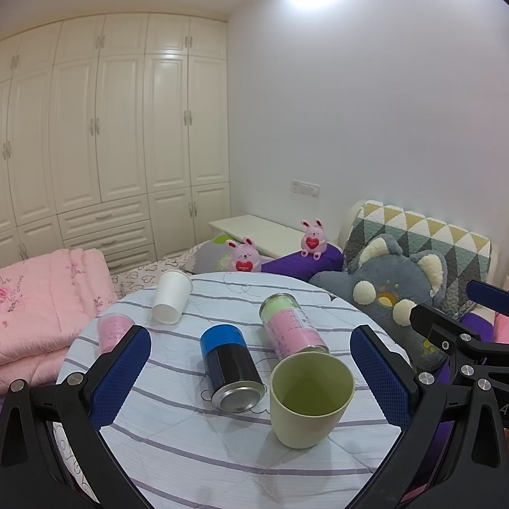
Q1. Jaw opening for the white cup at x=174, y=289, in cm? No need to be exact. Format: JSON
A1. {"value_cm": 6}

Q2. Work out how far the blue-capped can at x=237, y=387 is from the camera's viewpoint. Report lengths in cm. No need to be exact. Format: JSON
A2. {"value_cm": 23}

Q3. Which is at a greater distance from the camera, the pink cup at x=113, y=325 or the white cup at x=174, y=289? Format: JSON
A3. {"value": "white cup"}

